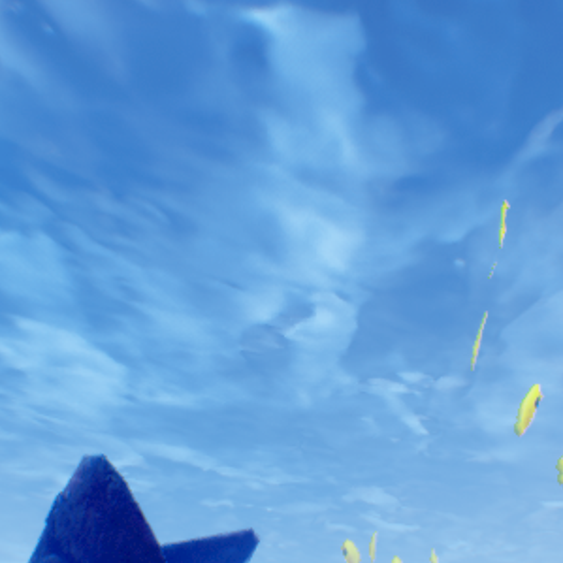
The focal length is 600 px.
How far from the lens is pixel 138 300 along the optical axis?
662 inches

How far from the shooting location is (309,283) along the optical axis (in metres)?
15.9

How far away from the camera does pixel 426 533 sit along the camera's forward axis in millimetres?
29833

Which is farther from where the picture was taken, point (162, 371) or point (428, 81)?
point (162, 371)

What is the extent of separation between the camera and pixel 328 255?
1515 cm

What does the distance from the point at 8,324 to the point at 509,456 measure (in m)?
18.5

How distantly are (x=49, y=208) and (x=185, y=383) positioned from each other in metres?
7.65

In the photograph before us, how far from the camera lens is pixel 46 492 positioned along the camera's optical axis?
2791 cm

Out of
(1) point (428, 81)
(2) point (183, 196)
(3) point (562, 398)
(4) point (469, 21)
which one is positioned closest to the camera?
(4) point (469, 21)

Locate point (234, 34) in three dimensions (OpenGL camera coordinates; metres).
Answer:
(-0.80, 4.10, -11.39)

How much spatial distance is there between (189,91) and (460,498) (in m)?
21.6

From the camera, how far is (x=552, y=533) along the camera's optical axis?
95.0ft

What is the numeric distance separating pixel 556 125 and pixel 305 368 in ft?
32.2

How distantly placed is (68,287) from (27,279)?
1.06m

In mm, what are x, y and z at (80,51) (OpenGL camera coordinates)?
(-3584, 3941, -11767)

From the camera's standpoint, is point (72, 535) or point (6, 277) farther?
point (6, 277)

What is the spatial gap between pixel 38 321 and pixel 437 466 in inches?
632

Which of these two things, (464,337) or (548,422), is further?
(548,422)

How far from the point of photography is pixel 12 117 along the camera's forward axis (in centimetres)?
1284

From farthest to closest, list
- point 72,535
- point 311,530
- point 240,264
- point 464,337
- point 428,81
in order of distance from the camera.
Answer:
1. point 311,530
2. point 464,337
3. point 240,264
4. point 428,81
5. point 72,535

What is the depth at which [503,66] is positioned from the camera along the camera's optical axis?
11505 mm

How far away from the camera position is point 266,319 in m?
17.1

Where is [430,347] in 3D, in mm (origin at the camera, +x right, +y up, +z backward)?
(4417, -2054, -17710)
